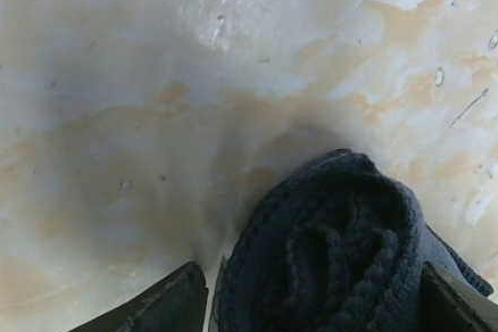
- range to the slate towel near (317, 296) from gripper tips: 1.4 centimetres.
